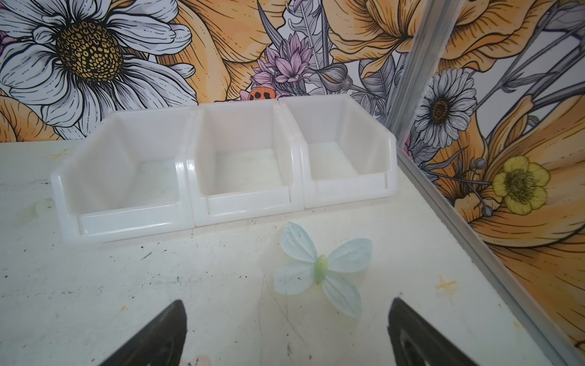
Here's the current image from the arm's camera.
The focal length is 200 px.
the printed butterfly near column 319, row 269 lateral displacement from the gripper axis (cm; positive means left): -3
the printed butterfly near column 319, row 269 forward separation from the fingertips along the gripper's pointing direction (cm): 10
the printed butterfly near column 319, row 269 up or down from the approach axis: down
